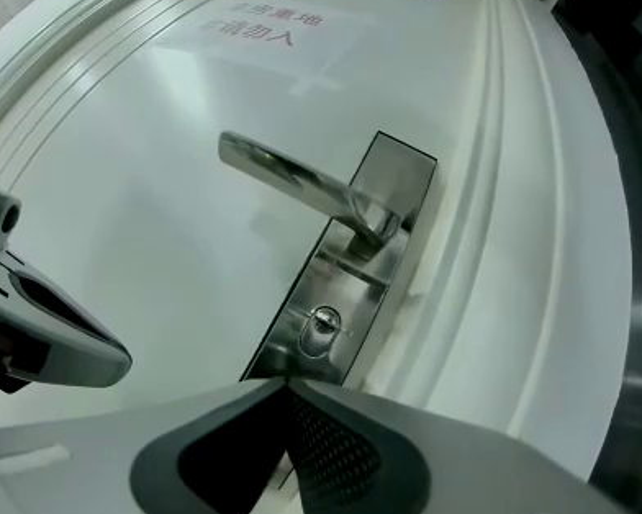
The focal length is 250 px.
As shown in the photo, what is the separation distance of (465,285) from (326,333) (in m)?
0.107

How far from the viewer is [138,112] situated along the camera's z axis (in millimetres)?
237

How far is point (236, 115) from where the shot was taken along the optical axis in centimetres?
24.0

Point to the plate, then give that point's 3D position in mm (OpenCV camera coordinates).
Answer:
(341, 279), at (15, 17, 185)

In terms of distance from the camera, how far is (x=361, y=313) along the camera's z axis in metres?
0.178

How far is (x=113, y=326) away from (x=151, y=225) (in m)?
0.100

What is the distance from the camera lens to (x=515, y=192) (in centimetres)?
18.7

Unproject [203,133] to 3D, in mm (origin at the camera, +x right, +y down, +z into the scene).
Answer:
(-124, -134, 232)

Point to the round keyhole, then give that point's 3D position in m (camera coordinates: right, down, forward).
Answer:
(320, 324), at (0.000, 0.049, 0.175)

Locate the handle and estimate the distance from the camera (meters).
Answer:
[292,177], 0.147 meters

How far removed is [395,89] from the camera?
0.265 m

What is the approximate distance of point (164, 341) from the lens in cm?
17.4

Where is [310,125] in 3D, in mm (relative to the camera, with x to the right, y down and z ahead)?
(-10, -138, 241)

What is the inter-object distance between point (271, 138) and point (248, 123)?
0.114ft

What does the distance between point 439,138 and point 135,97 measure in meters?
0.387

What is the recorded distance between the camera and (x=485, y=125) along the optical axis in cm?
22.0

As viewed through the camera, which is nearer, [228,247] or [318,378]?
[318,378]

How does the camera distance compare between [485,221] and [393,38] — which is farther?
[393,38]

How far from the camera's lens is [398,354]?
16.1 cm

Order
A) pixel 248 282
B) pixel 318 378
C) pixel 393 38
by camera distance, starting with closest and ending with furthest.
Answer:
1. pixel 318 378
2. pixel 248 282
3. pixel 393 38
